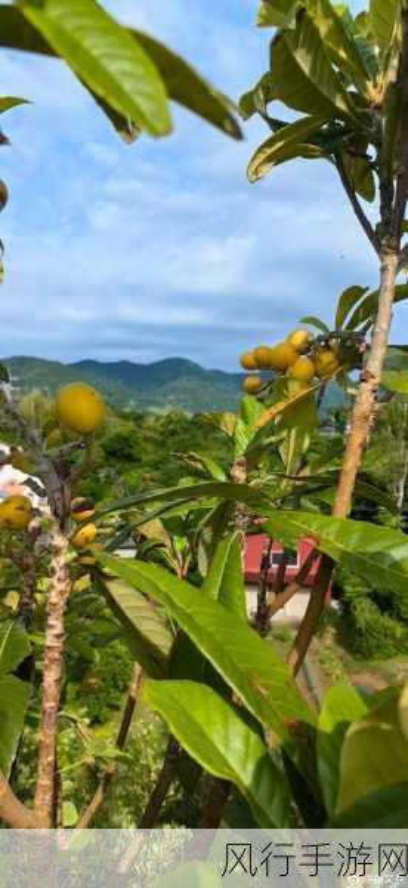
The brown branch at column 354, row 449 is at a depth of 1.2 m.
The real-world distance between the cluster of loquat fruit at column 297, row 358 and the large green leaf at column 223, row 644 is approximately 0.5 m.
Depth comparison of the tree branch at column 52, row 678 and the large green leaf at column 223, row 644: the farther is the tree branch.
